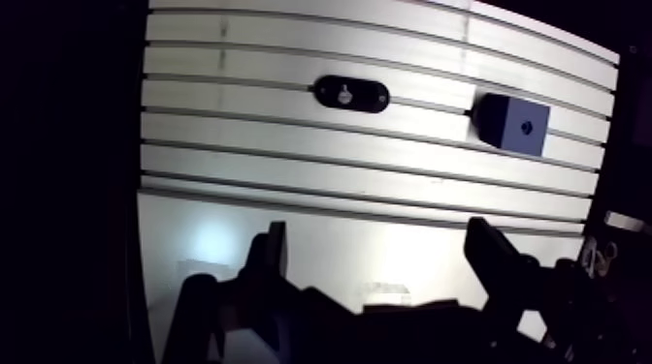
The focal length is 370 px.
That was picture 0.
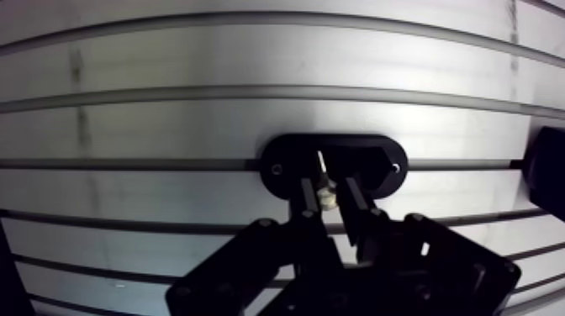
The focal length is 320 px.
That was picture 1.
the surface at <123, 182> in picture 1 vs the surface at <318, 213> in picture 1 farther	the surface at <123, 182> in picture 1
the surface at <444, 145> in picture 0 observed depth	0.53 m
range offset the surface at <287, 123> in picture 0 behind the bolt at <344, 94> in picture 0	0.07 m
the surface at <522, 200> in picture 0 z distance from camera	0.55 m
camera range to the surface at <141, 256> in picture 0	0.57 m
